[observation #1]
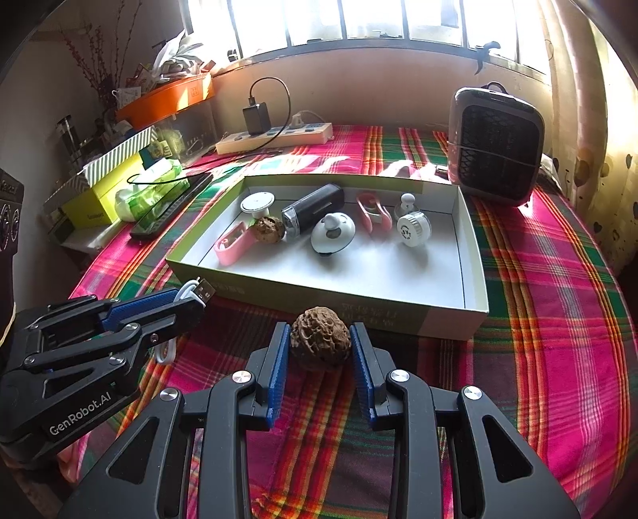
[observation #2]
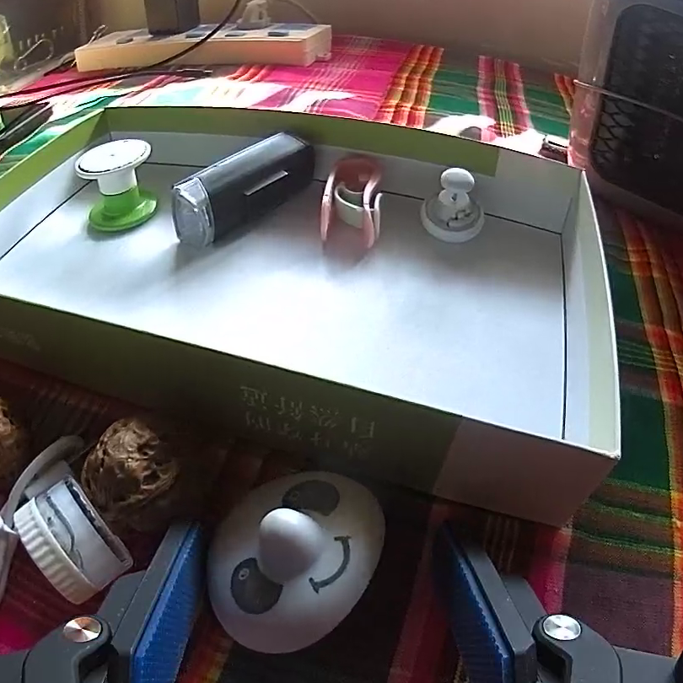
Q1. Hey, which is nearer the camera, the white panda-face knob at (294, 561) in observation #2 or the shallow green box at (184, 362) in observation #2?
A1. Looks like the white panda-face knob.

